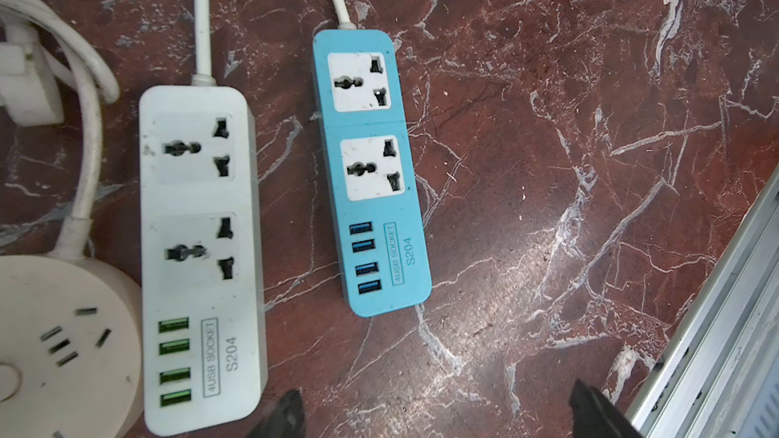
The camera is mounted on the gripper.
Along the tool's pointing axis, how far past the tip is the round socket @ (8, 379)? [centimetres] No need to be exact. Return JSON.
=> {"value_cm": 5}
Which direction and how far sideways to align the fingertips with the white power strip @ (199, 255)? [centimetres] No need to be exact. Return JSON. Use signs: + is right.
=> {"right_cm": -12}
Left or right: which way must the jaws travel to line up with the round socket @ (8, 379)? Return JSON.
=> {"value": "left"}
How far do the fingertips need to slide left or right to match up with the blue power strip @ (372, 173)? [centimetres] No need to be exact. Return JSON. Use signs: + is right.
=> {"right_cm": -4}
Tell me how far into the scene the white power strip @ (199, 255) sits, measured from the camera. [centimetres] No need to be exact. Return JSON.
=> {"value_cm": 19}
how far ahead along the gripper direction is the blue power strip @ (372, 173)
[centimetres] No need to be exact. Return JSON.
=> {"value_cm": 14}
